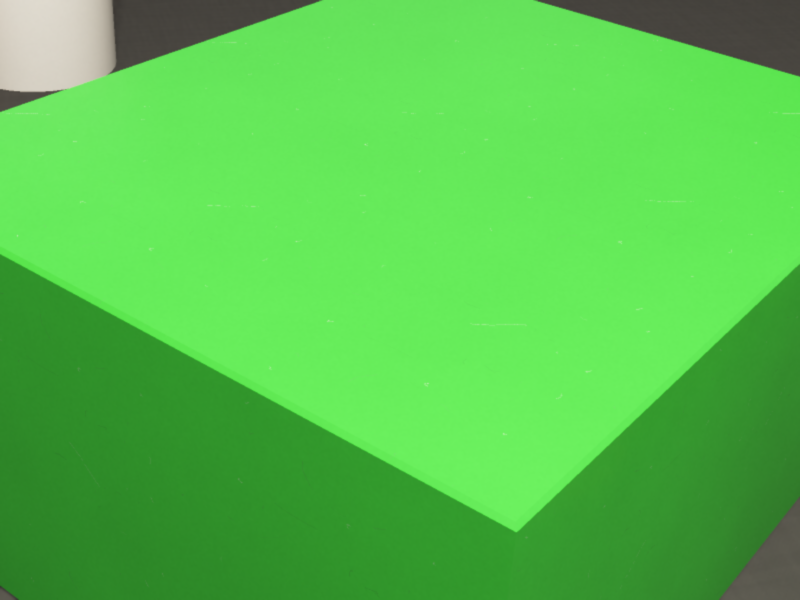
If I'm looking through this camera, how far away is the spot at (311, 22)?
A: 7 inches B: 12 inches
B: 12 inches
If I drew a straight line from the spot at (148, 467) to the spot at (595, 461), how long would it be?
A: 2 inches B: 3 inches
B: 3 inches
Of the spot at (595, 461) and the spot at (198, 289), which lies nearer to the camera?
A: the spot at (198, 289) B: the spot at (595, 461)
B: the spot at (595, 461)
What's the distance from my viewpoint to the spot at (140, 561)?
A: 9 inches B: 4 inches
A: 9 inches
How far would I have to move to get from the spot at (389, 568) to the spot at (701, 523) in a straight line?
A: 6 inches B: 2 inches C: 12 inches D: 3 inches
D: 3 inches
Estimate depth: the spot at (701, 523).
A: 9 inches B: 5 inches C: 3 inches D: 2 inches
A: 9 inches
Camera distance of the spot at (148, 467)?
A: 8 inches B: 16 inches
A: 8 inches
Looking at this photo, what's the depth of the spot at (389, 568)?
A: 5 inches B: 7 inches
B: 7 inches
